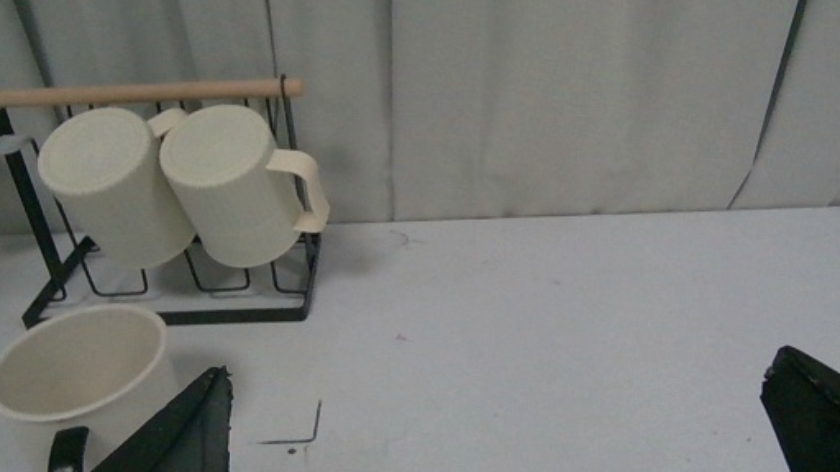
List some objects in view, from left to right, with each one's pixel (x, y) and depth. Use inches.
- white mug: [102, 166]; 16.4 in
- white mug: [223, 164]; 16.6 in

